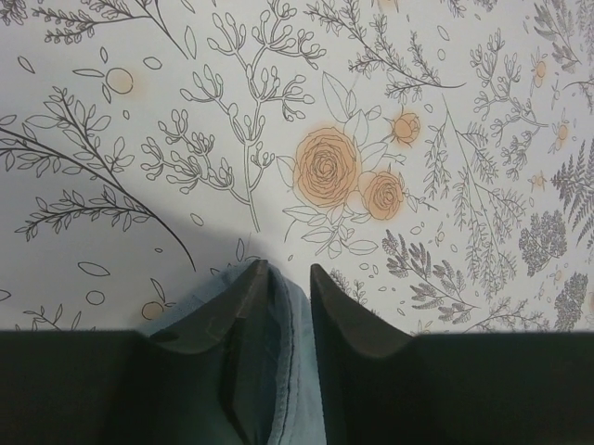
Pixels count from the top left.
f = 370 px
Operator: From where the camera is, is the spot at pixel [332, 243] the more distant one compared to the spot at pixel [164, 231]? Answer in JSON.
Robot: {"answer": true}
Operator: From where the camera is, is the spot at pixel [527, 87] the more distant one compared to the spot at pixel [220, 98]? Answer in JSON.
Robot: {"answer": true}
Operator: From where the camera is, is the spot at pixel [484, 405] the more distant one compared to the spot at pixel [446, 211]? Answer in JSON.
Robot: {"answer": false}
Operator: how far away is the spot at pixel [120, 351] from the camera in this shot
[mm] Answer in JSON.
Robot: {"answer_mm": 32}
Operator: Quick check: how far is the spot at pixel [220, 98] from the spot at pixel [120, 351], in mm? Answer in JSON.
Robot: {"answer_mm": 133}
Operator: Based on this photo, what's the distance between the spot at pixel [164, 231] and the spot at pixel [527, 87], in mm? Answer in JSON.
Robot: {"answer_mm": 255}
